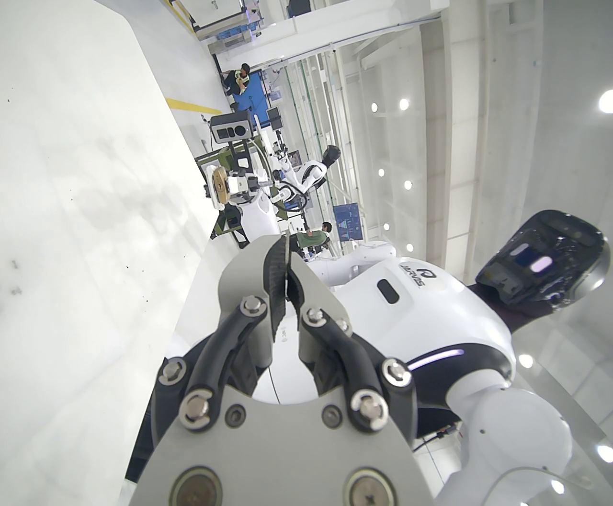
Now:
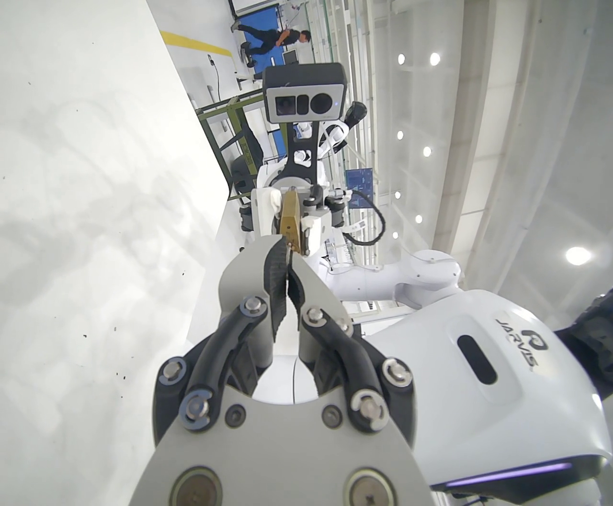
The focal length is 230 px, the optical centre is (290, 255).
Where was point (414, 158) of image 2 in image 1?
[397, 192]
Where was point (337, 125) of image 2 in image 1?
[316, 165]
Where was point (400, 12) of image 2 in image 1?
[368, 68]
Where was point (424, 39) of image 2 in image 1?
[392, 89]
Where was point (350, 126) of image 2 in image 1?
[328, 166]
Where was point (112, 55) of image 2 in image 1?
[139, 117]
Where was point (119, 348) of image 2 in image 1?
[141, 284]
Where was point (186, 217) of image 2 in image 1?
[186, 222]
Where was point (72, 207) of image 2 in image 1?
[120, 199]
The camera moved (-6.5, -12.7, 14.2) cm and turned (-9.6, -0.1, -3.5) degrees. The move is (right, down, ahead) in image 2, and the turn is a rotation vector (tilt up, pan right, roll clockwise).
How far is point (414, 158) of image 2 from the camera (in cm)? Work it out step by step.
Same point in image 1: (397, 192)
Lens distortion: small
With the camera's turn undone = (397, 192) rotated by (9.6, 0.1, 3.5) degrees = (409, 155)
Disparity in x = 409 - 414 = -5 px, too small to triangulate
Depth: about 481.2 cm
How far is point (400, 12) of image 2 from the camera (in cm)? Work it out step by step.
Same point in image 1: (368, 68)
Lens distortion: too large to triangulate
Depth: about 382.4 cm
